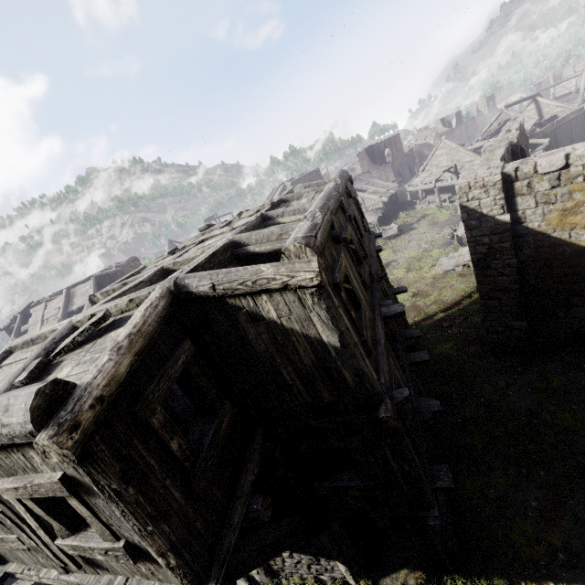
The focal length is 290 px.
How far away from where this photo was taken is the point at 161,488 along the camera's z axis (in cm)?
348

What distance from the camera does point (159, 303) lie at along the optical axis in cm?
427

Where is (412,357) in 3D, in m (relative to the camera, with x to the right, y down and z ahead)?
(3.83, 2.08, 9.33)

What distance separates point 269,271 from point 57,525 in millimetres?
4295

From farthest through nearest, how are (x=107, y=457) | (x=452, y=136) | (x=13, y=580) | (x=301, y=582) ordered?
(x=452, y=136)
(x=13, y=580)
(x=301, y=582)
(x=107, y=457)

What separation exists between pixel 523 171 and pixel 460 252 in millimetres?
13164

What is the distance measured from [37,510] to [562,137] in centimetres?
4638

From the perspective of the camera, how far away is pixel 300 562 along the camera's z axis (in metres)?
7.17

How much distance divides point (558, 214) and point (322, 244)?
905 cm

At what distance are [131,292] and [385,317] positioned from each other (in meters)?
5.77

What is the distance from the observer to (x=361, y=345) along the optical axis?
15.9ft

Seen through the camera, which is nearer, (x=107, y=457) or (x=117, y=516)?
(x=107, y=457)

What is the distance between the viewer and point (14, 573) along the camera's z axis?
5.04 m

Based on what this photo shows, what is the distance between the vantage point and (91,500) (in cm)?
323

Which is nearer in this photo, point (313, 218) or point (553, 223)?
point (313, 218)

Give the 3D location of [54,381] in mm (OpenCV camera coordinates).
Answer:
(-2431, 910, 2986)

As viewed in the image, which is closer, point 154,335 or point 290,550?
point 154,335

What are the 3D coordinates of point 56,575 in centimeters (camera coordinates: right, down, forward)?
(-371, 444, 459)

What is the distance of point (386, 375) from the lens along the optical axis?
207 inches

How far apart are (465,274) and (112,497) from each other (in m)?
21.2

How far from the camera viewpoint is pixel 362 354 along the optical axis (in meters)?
4.51

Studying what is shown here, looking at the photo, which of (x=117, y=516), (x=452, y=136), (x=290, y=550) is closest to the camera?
(x=117, y=516)

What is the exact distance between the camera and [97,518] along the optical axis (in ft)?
10.9
